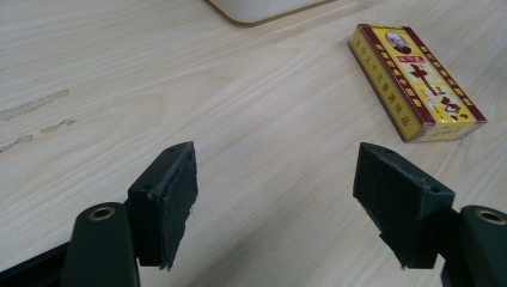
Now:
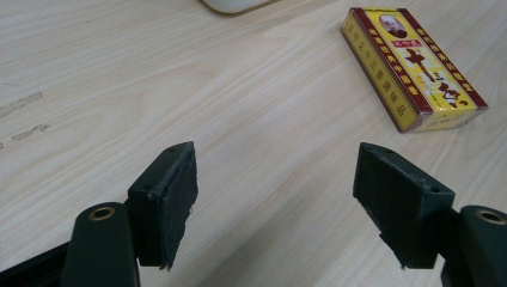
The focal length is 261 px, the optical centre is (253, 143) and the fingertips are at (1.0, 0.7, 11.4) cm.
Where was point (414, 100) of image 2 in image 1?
[418, 111]
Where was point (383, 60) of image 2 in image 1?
[389, 73]
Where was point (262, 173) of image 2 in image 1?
[275, 174]
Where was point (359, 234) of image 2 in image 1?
[366, 234]
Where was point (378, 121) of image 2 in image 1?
[383, 130]
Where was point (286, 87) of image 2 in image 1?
[297, 95]
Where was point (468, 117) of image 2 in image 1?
[468, 130]
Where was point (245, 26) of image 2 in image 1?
[260, 37]
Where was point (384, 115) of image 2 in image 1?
[389, 125]
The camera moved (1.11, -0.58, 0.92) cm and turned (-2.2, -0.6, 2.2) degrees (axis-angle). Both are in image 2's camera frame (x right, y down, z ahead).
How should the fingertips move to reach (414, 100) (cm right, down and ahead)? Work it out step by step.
Match in image 1: (418, 111)
Lens distortion: small
With the camera's turn undone = (418, 111) rotated by (2.2, 0.6, -2.2) degrees = (421, 94)
Disparity in x = 421 - 414 = 7 px, too small to triangulate
Depth by eye: about 17.4 cm
Right of the camera: about 10.9 cm
Down from the camera: about -2.9 cm
Offset = (right, down, depth) - fingertips = (10.9, -2.9, 17.4) - (1.0, 0.7, 11.4) = (9.9, -3.6, 6.0) cm
Between the fingers? no
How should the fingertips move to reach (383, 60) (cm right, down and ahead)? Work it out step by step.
Match in image 1: (389, 73)
Lens distortion: small
With the camera's turn undone = (389, 73) rotated by (2.2, 0.6, -2.2) degrees = (391, 56)
Disparity in x = 391 - 383 = 8 px, too small to triangulate
Depth by eye: about 19.6 cm
Right of the camera = (x - centre x) * depth / focal length = (383 - 253) * 19.6 / 261 = 9.8 cm
Down from the camera = (y - centre y) * depth / focal length = (60 - 143) * 19.6 / 261 = -6.2 cm
Offset = (right, down, depth) - fingertips = (9.8, -6.2, 19.6) - (1.0, 0.7, 11.4) = (8.8, -6.9, 8.2) cm
Between the fingers? no
